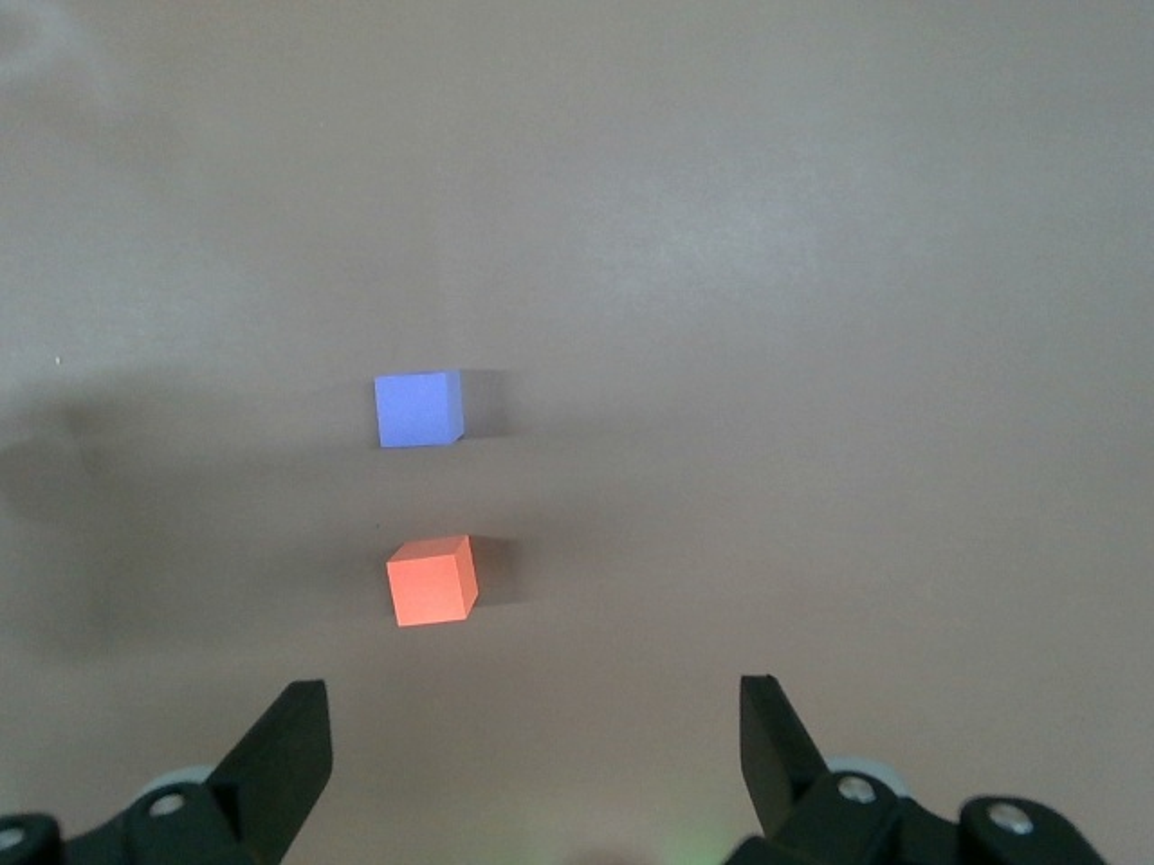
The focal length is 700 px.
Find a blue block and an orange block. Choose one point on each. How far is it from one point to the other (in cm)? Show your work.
Blue block: pixel (419, 404), depth ≈ 58.3 cm
Orange block: pixel (430, 572), depth ≈ 61.1 cm
Offset across the image ≈ 14.6 cm
Depth offset = 61.1 - 58.3 = 2.8 cm
Total distance = sqrt(offset across the image^2 + depth offset^2) = sqrt(14.6^2 + 2.8^2) = 14.9 cm
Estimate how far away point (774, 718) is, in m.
0.128
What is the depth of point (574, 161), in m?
0.604
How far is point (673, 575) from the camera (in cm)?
66.5
